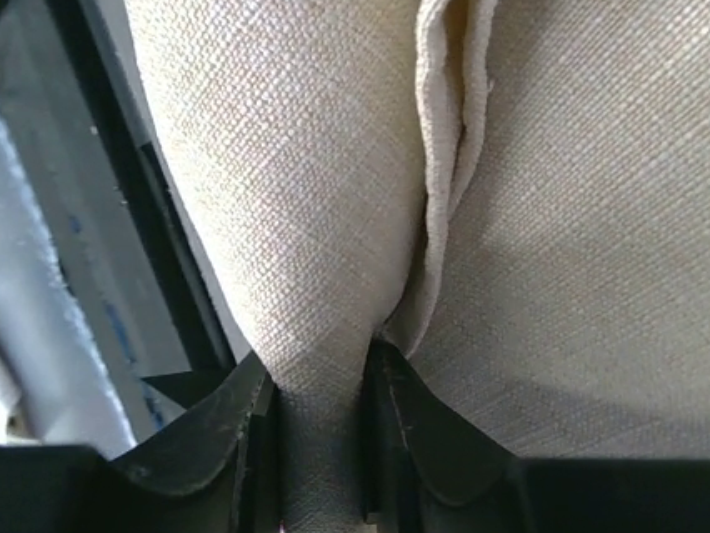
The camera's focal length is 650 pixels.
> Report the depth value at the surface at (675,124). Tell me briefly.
8.7 cm, roughly.
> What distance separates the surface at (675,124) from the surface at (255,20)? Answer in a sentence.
I'd say 6.2 cm.
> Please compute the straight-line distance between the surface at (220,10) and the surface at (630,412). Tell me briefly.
Approximately 9.2 cm.
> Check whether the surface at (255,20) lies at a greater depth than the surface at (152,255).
no
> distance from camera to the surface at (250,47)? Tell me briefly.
Around 10.2 cm.
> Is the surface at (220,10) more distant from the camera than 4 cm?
yes
